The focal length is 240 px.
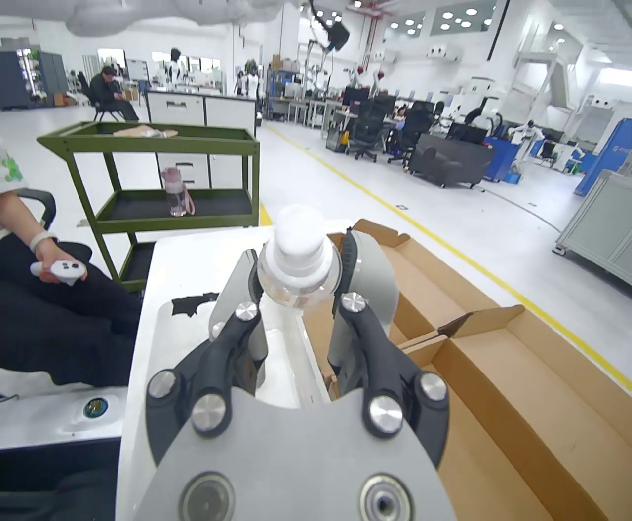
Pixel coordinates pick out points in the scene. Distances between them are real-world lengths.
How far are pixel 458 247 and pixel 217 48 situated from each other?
6348 mm

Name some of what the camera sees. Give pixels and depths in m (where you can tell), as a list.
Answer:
- green cart [149, 172]: 2.483 m
- clear collar [297, 263]

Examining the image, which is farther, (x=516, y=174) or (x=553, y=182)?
(x=553, y=182)

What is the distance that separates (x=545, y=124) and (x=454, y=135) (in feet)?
13.32

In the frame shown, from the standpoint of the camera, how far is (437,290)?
551 millimetres

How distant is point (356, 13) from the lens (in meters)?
5.26

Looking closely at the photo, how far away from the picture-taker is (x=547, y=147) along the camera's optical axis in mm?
5158

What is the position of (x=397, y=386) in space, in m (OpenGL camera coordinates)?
(0.024, -0.038, -0.064)

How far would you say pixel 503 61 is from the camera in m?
4.47

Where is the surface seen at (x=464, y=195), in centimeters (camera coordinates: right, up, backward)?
(205.4, 72.4, -309.5)

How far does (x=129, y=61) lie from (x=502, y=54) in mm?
7696

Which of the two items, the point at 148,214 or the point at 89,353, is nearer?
the point at 89,353

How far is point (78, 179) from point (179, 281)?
633 millimetres

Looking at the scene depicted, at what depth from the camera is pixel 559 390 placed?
340 millimetres

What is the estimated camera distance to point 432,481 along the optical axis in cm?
4.6

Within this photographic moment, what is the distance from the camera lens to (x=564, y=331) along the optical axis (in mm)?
1261

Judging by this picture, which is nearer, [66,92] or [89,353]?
[89,353]

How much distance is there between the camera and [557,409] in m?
0.30
